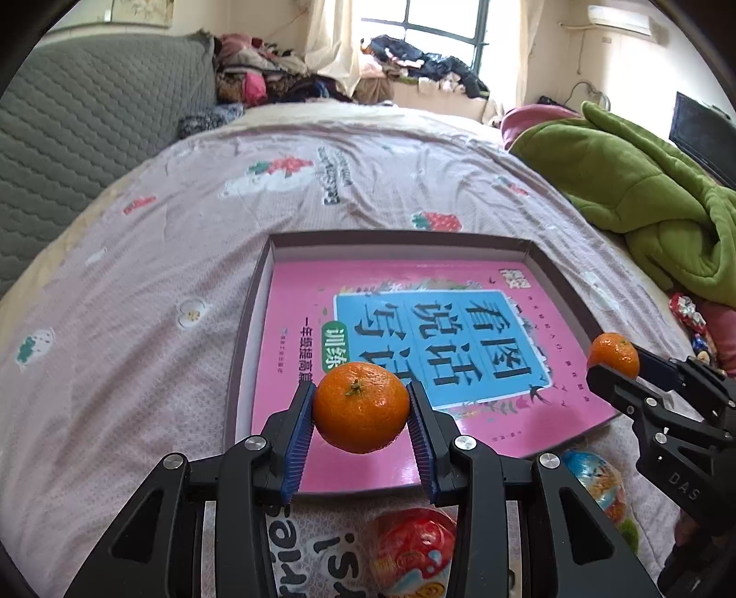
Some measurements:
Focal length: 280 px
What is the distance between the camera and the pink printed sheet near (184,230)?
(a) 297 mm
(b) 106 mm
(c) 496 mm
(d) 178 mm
a
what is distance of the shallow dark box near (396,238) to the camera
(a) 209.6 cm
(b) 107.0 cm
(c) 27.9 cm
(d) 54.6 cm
c
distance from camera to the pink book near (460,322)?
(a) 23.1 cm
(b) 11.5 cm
a
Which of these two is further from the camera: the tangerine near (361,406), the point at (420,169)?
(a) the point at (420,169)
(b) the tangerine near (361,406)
a
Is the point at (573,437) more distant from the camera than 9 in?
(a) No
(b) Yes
a
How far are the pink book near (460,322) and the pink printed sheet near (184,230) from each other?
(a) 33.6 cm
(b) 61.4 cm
a
